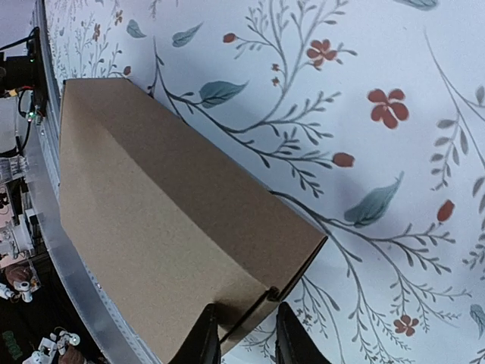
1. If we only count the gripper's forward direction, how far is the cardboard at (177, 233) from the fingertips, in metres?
Still 0.016 metres.
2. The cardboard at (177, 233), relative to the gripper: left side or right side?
Should be left.
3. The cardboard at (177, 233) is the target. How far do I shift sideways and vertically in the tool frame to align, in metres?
The gripper should go 0.026 metres left and 0.029 metres up.
